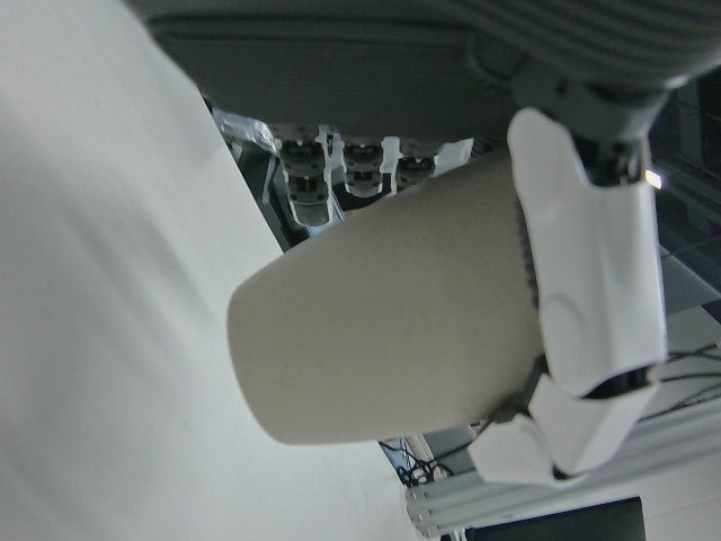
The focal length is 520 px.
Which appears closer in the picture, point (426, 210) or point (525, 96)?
point (525, 96)

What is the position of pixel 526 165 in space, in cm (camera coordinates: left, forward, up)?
(-2.5, 7.8, 1.6)

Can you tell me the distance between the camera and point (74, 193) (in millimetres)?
243

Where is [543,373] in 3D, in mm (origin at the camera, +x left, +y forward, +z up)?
(-32, 92, -19)

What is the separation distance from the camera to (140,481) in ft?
0.72

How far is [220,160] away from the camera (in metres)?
0.45

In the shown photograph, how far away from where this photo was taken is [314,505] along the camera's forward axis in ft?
1.28

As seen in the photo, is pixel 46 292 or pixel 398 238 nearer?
pixel 398 238

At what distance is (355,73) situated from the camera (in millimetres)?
79

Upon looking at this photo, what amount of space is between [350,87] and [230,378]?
279 millimetres

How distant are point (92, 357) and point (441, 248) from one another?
0.570ft

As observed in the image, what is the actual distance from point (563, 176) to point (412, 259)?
0.04 metres

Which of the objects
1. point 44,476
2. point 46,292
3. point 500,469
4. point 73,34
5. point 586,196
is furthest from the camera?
point 73,34

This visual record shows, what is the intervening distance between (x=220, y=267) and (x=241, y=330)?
0.25 metres

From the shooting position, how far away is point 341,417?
12.7cm

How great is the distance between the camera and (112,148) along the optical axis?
288 mm

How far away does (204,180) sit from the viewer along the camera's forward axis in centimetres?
39.8
